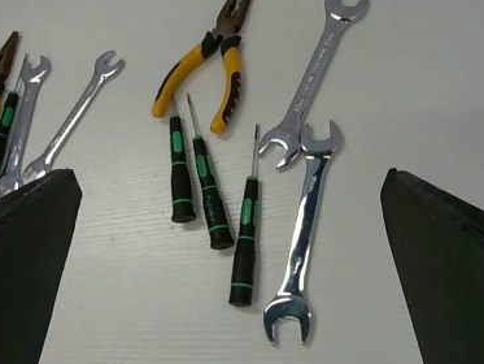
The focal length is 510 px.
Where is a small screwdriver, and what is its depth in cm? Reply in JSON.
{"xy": [240, 294], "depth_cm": 36.1}
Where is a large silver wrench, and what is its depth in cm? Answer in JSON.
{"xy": [341, 14], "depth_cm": 45.4}
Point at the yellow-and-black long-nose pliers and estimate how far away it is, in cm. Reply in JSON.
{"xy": [223, 37], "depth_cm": 46.9}
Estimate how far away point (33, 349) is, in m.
0.118
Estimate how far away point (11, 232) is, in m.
0.106
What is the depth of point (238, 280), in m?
0.365
